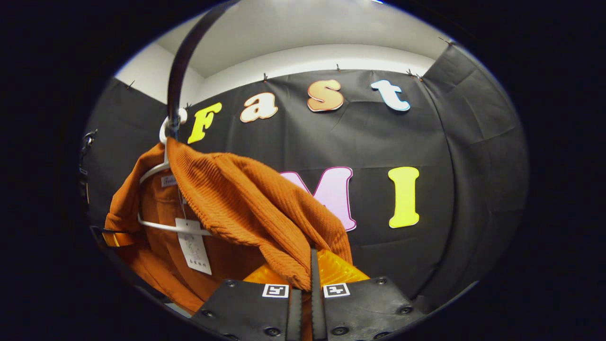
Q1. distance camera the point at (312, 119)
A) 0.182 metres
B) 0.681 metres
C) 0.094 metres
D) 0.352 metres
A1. B

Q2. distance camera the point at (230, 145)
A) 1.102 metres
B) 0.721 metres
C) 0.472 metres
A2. B

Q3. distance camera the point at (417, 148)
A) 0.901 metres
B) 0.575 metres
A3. B

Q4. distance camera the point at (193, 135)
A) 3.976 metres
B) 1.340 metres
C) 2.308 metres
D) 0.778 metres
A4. D

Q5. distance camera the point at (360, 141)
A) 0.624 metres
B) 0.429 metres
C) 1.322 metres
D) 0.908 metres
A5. A

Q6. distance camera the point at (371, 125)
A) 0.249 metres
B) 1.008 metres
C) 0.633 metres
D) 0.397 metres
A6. C

